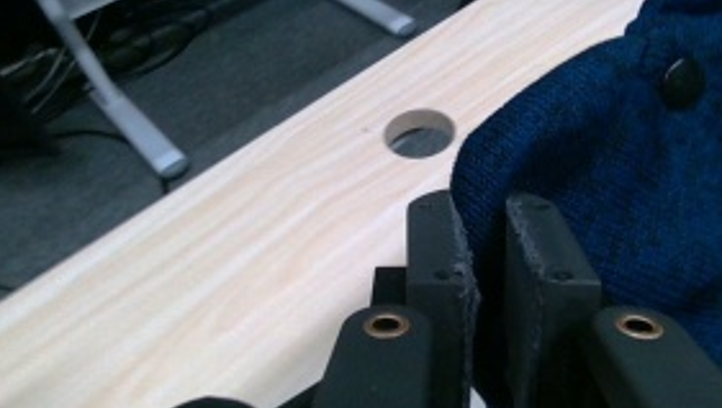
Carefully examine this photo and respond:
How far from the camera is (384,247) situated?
12.94 inches

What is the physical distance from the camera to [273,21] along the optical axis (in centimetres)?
181.6

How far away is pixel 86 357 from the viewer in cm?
31.9

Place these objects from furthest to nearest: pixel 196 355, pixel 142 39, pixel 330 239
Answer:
pixel 142 39 > pixel 330 239 > pixel 196 355

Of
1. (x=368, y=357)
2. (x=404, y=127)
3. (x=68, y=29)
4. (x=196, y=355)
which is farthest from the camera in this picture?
(x=68, y=29)

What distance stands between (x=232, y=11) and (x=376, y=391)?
78.31 inches

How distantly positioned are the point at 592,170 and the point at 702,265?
0.03 m

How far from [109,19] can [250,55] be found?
50.3cm

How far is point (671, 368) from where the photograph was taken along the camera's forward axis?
57 millimetres

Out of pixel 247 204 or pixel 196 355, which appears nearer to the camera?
pixel 196 355

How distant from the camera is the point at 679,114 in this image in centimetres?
13.3

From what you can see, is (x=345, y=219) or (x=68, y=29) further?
(x=68, y=29)

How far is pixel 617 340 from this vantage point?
6.2cm

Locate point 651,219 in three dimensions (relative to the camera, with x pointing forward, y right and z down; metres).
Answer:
(0.106, 0.059, 0.003)

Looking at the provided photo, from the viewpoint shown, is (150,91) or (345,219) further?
(150,91)

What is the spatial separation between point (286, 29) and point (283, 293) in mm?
1585

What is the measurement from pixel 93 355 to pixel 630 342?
1.040 feet

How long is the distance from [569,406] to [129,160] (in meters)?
1.53

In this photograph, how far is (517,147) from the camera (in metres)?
0.10

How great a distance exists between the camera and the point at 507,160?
0.314 ft

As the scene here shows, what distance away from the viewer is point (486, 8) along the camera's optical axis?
0.47m

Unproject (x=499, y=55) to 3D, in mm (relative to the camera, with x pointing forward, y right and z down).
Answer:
(428, 109, -117)

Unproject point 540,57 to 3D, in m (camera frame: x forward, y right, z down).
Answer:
(0.417, 0.139, -0.113)
